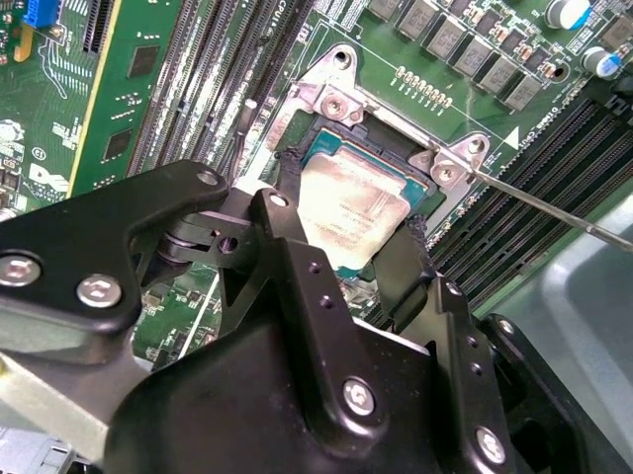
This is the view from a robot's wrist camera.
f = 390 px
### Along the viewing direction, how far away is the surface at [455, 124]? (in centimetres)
13.5 centimeters

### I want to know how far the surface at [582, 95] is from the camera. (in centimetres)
12.7 centimeters

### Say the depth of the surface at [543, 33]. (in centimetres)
11.7 centimeters

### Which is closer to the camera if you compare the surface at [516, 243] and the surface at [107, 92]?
The surface at [107, 92]

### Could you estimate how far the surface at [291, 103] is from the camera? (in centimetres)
13.3 centimeters

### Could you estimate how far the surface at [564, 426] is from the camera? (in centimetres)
8.6 centimeters

